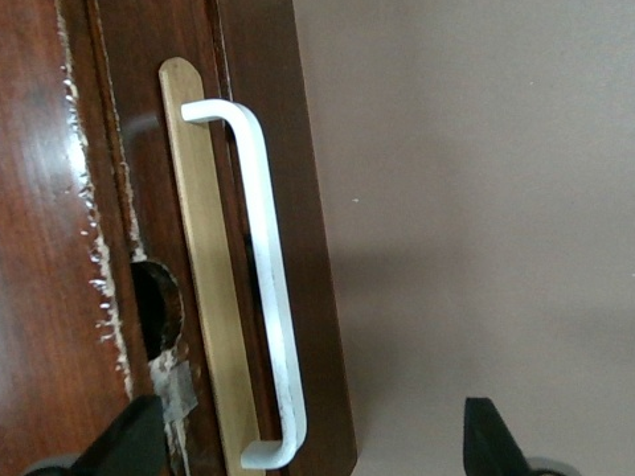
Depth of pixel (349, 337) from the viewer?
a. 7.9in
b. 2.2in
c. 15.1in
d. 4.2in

c

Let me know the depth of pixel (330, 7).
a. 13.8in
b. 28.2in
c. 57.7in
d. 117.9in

a

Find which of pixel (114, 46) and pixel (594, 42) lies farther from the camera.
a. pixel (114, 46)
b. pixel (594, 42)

b

